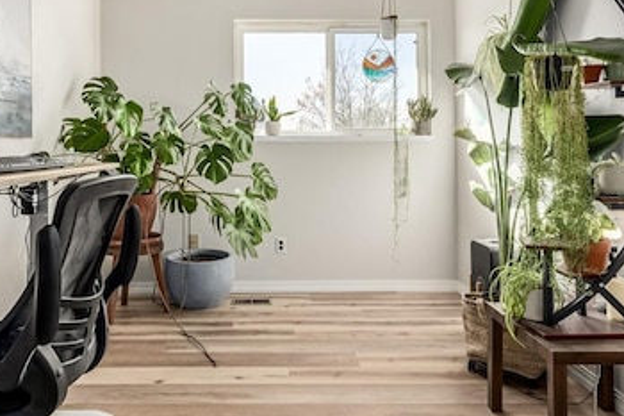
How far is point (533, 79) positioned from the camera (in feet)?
6.61

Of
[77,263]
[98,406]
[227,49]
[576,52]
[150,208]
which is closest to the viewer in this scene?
[77,263]

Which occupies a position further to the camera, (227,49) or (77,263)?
(227,49)

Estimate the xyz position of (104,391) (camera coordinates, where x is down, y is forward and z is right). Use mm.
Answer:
(793, 2495, -910)

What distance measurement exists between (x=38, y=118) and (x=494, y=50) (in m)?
2.32

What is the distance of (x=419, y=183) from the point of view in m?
4.26

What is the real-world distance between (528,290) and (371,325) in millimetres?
1479

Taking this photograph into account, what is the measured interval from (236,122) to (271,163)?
65cm

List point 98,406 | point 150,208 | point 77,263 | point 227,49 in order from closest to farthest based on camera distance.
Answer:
point 77,263
point 98,406
point 150,208
point 227,49

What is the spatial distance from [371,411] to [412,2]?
295 cm

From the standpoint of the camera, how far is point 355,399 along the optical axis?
252 centimetres

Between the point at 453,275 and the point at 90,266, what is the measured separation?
3314 millimetres

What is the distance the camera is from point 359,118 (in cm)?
425

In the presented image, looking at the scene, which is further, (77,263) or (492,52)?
(492,52)

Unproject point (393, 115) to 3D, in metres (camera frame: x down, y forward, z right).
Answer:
(-0.69, 4.24, 0.59)

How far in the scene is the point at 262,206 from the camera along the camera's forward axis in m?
3.73

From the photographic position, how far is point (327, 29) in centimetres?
416

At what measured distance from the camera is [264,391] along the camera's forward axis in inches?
101

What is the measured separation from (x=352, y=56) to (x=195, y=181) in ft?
4.87

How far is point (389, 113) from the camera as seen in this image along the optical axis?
4.25 metres

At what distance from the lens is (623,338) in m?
2.04

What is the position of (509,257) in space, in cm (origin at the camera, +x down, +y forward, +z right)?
(22, 283, 92)
